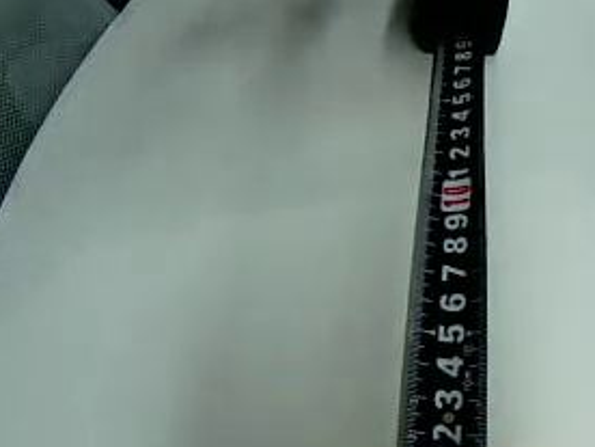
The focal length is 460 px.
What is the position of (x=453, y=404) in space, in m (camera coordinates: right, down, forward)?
(0.039, 0.049, 0.109)

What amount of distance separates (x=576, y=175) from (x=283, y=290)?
0.119 metres

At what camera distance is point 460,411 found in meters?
0.108

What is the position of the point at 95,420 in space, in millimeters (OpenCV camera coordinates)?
(-90, 75, 165)

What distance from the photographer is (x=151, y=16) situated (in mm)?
333

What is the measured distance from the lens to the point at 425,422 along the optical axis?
11.0 centimetres

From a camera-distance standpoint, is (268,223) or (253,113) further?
(253,113)

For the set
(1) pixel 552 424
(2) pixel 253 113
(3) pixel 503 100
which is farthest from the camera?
(2) pixel 253 113

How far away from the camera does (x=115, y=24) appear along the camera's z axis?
0.353m

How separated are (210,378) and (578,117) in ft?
0.591

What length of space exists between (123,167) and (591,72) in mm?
240

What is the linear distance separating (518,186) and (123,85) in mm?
252

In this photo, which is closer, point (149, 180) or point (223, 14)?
point (149, 180)

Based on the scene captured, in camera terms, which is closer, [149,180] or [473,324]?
[473,324]

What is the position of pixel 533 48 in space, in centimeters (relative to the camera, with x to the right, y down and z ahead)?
(10.9, -8.9, 19.0)

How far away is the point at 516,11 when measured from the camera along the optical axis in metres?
0.210

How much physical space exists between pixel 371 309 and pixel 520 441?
0.211 feet

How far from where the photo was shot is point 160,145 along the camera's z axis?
0.759 feet

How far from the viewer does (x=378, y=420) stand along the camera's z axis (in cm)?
13.0

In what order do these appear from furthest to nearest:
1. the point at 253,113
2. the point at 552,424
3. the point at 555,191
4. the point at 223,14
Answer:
the point at 223,14 > the point at 253,113 > the point at 555,191 > the point at 552,424

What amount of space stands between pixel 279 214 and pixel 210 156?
0.055 meters

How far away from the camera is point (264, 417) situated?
14.3 centimetres

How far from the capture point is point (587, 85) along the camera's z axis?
0.557 feet
